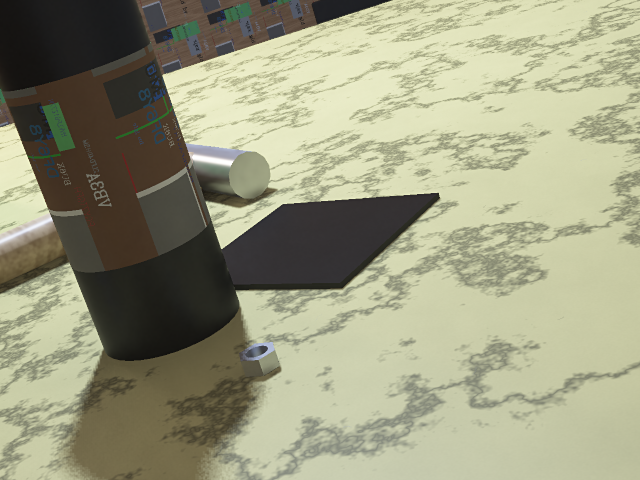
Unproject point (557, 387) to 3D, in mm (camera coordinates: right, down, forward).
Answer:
(70, 44, 306)

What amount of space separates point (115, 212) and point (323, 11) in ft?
9.173

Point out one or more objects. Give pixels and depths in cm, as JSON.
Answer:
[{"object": "nut", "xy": [259, 359], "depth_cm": 36.6}]

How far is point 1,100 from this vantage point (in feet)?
9.015

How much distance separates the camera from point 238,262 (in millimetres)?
481

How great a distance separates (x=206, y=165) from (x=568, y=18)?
349 millimetres

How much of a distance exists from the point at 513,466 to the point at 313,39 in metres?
0.830

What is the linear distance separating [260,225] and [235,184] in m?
0.059

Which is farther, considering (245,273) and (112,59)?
(245,273)

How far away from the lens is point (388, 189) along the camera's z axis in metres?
0.528

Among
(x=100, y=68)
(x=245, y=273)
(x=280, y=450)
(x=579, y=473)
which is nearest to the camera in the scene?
(x=579, y=473)

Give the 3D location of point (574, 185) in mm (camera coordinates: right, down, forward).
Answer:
(113, -24, 458)

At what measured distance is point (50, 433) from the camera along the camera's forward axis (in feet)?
1.230

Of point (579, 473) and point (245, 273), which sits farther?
point (245, 273)

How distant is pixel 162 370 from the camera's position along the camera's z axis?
398 mm

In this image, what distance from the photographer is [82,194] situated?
0.389 m

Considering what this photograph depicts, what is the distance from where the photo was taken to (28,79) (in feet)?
1.233

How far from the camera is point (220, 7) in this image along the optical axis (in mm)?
2975
